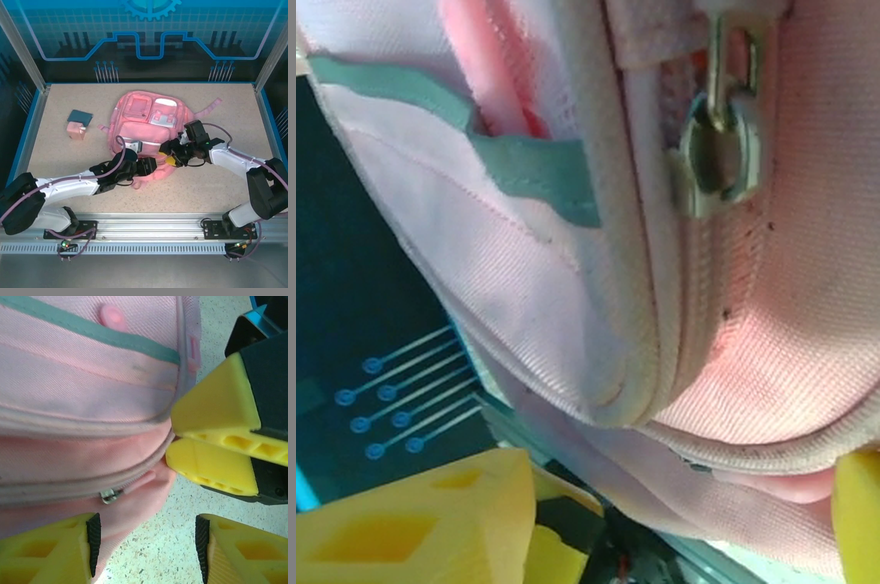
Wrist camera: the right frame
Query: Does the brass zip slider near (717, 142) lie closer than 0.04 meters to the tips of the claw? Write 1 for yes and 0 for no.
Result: 0
